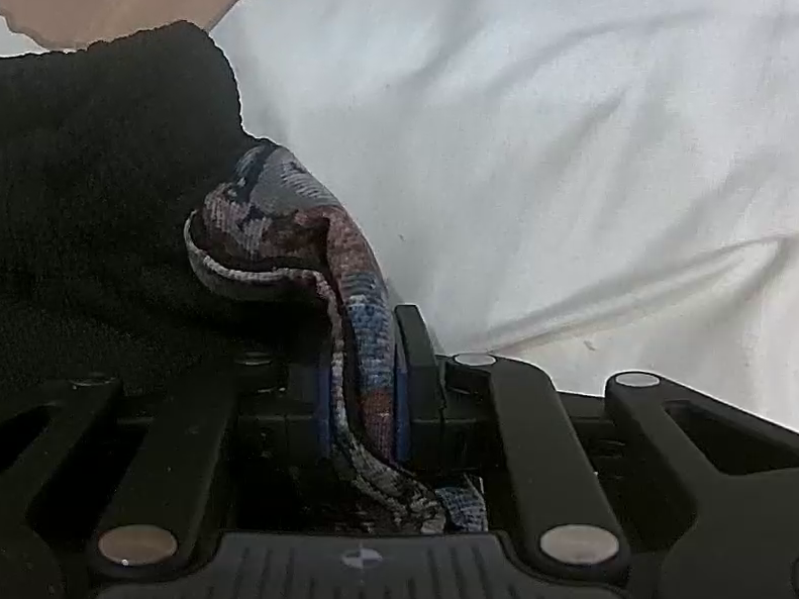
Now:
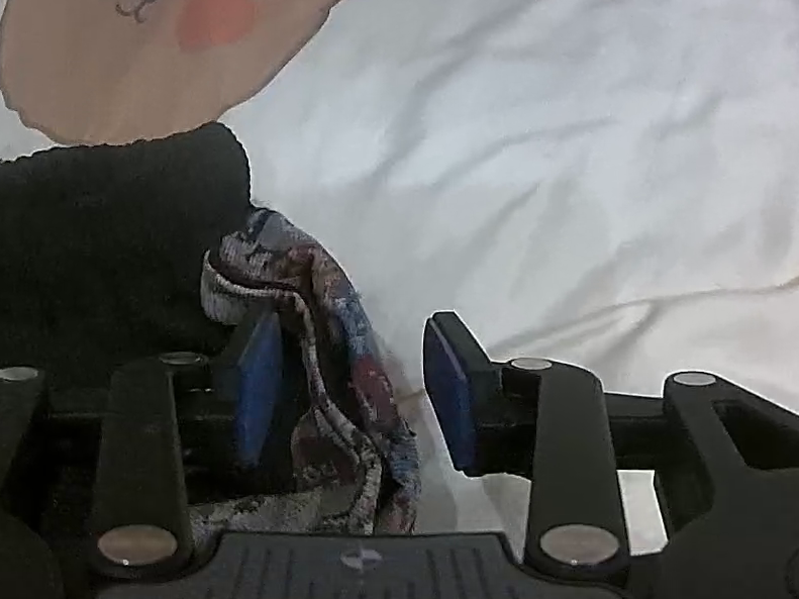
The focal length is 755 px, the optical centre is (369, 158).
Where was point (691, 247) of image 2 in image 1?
out of view
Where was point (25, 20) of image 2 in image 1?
out of view
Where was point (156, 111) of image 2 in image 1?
[156, 6]
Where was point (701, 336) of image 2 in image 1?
out of view
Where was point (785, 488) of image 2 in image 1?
on the gripper
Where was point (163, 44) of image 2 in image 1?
out of view
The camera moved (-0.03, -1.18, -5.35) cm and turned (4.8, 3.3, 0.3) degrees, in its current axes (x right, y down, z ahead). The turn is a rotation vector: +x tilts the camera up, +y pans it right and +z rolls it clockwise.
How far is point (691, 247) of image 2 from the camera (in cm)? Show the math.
Match in image 1: out of view, so can't triangulate
Depth ≈ 21.7 cm
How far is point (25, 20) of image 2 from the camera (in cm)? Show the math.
Match in image 1: out of view, so can't triangulate
Depth ≈ 36.8 cm
